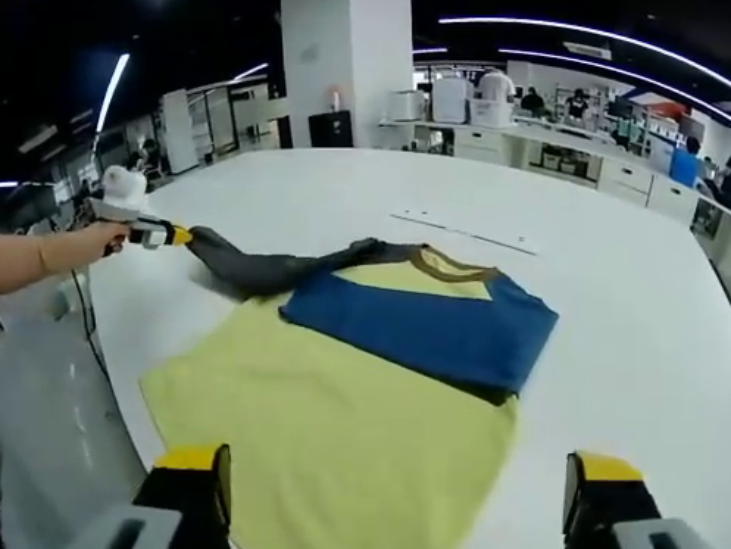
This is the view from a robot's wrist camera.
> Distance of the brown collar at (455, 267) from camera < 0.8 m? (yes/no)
yes
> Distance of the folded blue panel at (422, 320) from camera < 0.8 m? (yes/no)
yes
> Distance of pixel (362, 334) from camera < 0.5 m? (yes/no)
yes
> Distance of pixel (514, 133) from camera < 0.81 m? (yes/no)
no
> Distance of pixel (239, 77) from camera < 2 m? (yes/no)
no
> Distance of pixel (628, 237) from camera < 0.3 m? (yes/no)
no
